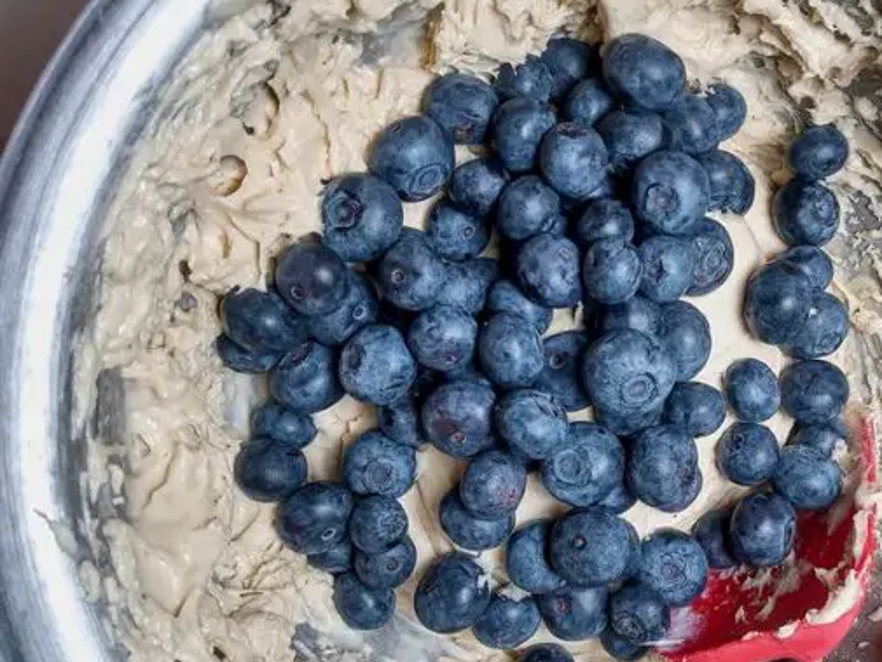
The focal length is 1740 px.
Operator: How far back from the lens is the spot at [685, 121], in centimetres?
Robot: around 32.3 centimetres
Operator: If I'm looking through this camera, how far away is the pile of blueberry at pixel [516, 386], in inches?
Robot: around 12.5 inches
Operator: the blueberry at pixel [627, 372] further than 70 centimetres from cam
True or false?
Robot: false
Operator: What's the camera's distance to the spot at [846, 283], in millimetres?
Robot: around 355 millimetres
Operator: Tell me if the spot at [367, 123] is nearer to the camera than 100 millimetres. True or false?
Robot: false
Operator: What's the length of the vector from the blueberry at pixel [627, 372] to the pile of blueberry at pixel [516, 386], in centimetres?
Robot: around 2.1 centimetres
